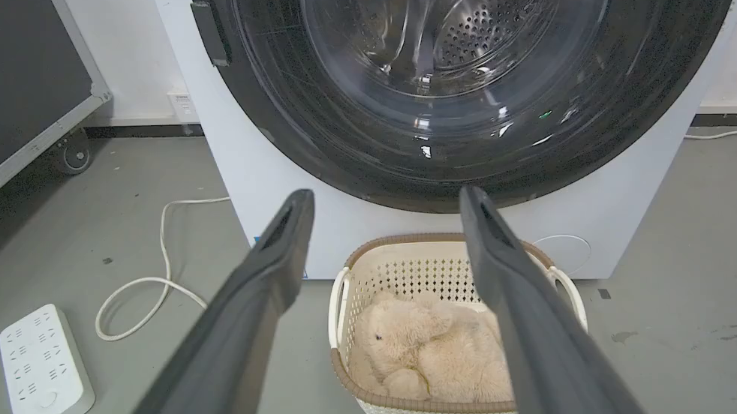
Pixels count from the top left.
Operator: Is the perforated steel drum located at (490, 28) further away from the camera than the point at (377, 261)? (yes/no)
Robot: no
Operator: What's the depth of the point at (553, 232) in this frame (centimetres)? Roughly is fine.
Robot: 54 centimetres
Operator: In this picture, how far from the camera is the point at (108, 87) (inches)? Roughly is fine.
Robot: 42 inches
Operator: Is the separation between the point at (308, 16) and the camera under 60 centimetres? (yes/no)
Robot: yes
